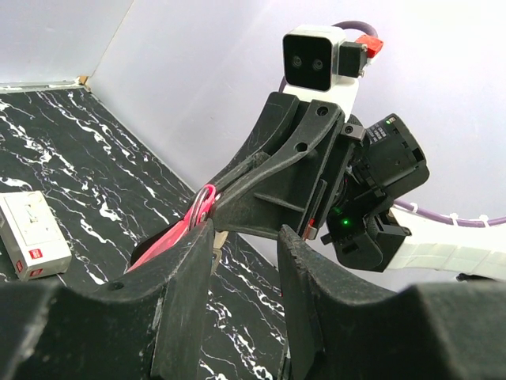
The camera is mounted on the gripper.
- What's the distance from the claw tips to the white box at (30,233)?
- 356 millimeters
